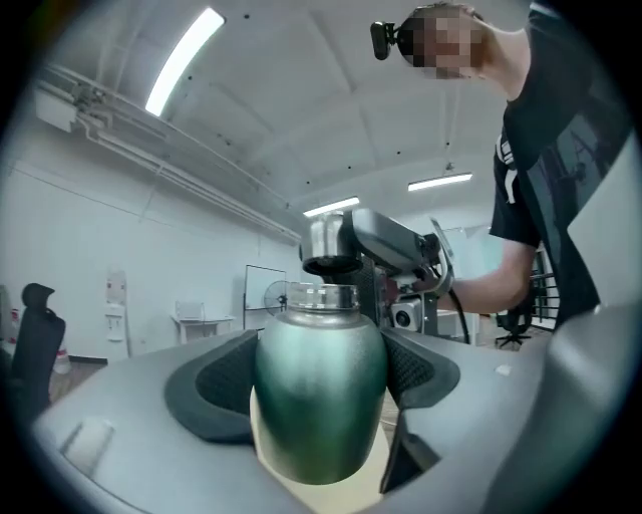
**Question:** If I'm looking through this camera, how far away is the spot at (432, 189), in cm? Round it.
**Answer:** It's roughly 320 cm from the lens.

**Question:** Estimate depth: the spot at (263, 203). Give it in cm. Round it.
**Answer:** I'd estimate 362 cm.

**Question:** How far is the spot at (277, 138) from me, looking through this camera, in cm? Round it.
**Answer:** I'd estimate 221 cm.

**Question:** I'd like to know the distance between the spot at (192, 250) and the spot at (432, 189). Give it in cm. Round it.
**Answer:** The distance is about 541 cm.

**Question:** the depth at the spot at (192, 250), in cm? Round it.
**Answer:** Roughly 209 cm.

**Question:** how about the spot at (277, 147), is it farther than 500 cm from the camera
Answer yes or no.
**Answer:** No.

